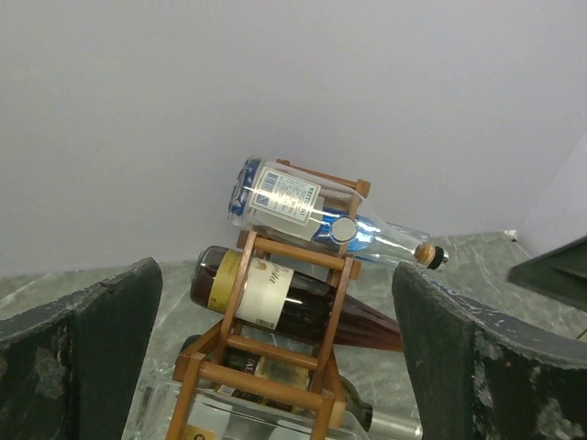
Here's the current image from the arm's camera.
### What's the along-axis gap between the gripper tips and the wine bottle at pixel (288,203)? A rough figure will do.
approximately 8in

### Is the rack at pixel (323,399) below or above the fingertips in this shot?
below

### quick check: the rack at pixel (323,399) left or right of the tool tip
right

